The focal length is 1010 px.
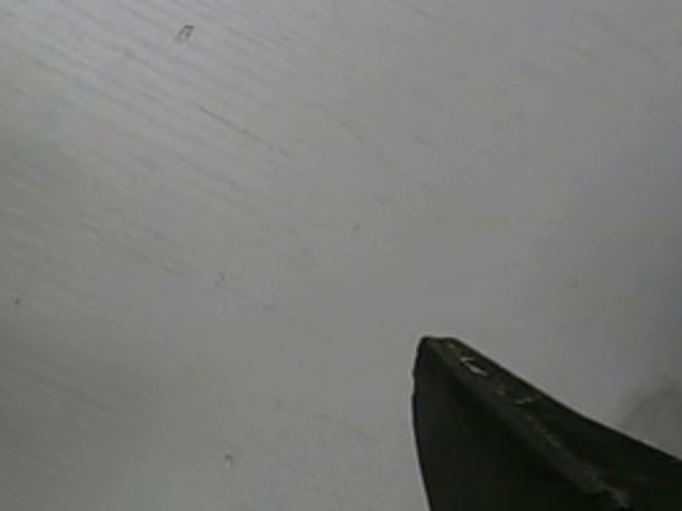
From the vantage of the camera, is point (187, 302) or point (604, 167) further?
point (604, 167)

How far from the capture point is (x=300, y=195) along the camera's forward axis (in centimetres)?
28.6

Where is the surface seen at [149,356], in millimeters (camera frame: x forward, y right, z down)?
(277, -54, 28)

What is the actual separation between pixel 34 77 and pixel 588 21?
16.7 cm

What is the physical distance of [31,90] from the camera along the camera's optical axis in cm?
24.6

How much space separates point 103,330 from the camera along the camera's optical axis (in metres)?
0.269

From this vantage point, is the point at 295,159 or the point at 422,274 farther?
the point at 422,274

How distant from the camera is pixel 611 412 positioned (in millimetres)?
355

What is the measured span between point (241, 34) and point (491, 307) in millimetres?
118

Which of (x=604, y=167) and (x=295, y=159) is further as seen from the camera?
(x=604, y=167)

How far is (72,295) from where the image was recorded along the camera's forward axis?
0.263 meters

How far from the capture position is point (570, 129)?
0.322 m

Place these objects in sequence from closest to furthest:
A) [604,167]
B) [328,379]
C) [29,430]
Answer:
[29,430] → [328,379] → [604,167]

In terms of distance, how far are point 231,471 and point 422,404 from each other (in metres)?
0.160

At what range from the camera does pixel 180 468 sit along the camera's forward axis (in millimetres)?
289

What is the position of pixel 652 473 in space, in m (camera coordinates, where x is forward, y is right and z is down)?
(0.098, 0.028, 0.020)

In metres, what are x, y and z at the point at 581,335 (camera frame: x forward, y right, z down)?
(0.342, 0.076, 0.026)

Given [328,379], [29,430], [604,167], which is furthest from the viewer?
[604,167]

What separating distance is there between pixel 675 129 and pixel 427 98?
90 millimetres

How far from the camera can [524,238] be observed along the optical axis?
323 mm

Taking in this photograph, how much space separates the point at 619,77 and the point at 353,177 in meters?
0.093

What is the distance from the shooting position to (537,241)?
32.5 cm
